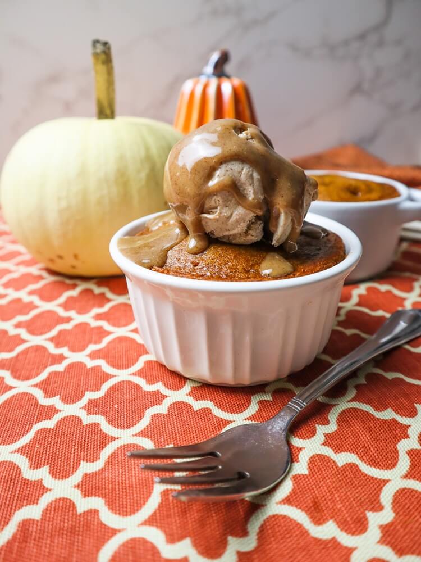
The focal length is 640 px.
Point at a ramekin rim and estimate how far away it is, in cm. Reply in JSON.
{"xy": [239, 285], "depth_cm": 22.6}
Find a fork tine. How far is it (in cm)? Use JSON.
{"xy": [172, 452], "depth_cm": 21.1}
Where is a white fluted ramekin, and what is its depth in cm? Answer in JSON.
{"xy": [236, 316], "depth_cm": 23.6}
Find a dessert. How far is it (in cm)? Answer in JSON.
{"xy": [234, 212], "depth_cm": 24.0}
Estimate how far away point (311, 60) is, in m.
0.53
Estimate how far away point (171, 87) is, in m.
0.52
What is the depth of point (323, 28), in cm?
51.6
